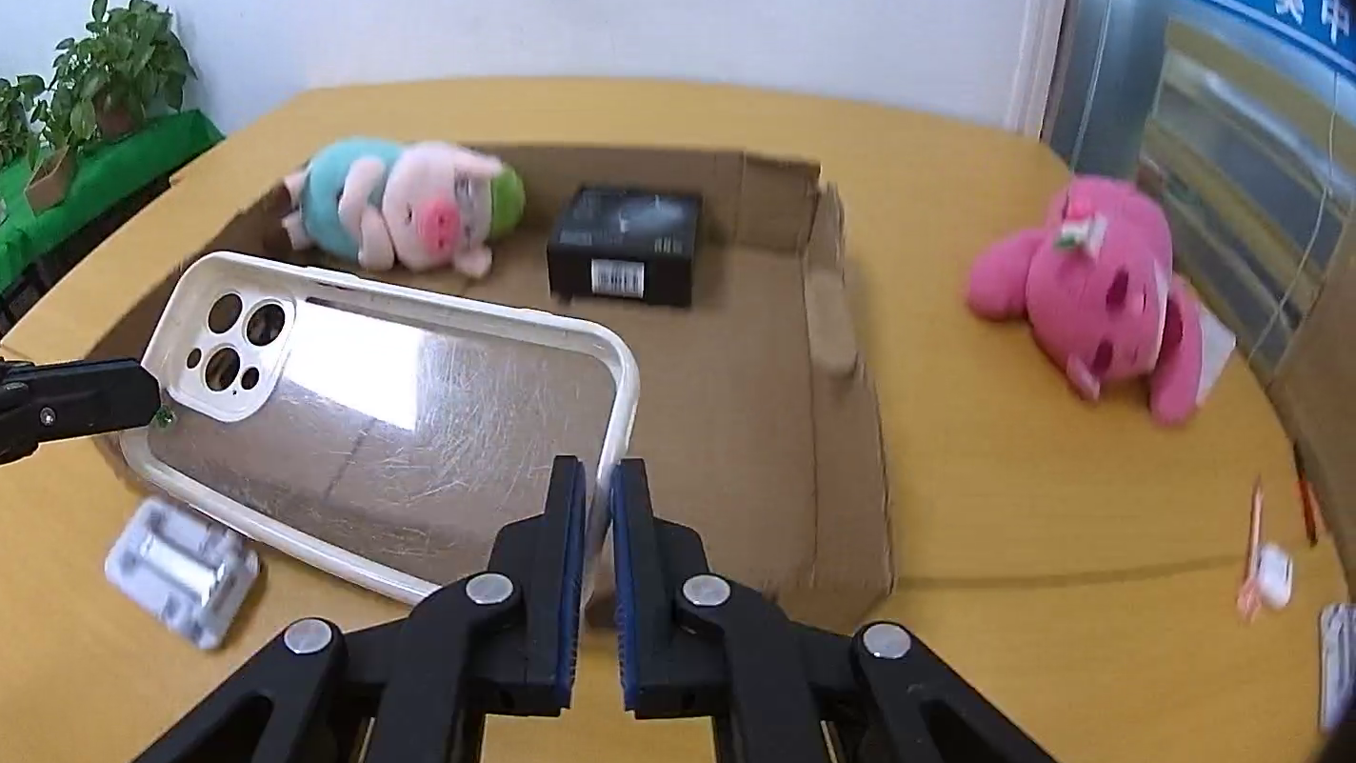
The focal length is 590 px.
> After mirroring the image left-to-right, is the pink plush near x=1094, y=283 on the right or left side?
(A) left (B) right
A
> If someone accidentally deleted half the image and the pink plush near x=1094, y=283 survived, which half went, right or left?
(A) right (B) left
B
